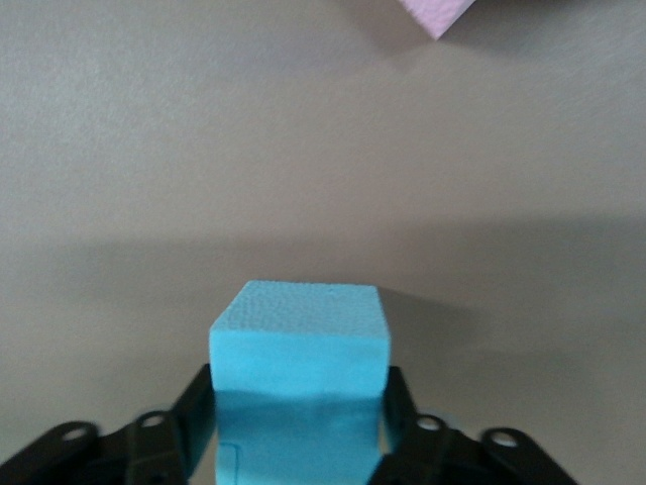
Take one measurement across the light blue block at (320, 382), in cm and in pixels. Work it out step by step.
Physical size ≈ 5.6 cm
Endpoints: (213, 382), (385, 382)
Size in the image = 385 − 213 = 172 px
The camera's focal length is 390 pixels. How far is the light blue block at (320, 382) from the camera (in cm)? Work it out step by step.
Distance from the camera = focal length × physical size / size in the image = 390 × 5.6 / 172 = 12.7 cm
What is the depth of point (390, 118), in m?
0.16
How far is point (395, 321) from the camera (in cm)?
18.0
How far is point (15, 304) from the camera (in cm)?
19.1
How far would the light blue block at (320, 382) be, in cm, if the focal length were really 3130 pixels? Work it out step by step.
Distance from the camera = focal length × physical size / size in the image = 3130 × 5.6 / 172 = 101.9 cm
